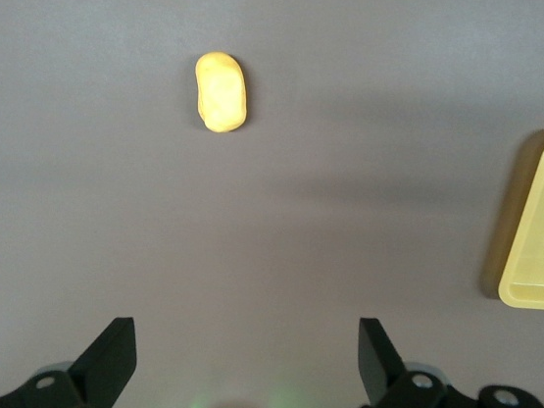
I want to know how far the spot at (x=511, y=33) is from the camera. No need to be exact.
0.45 meters
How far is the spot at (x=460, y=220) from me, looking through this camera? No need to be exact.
0.53 meters
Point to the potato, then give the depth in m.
(x=221, y=92), 0.43 meters
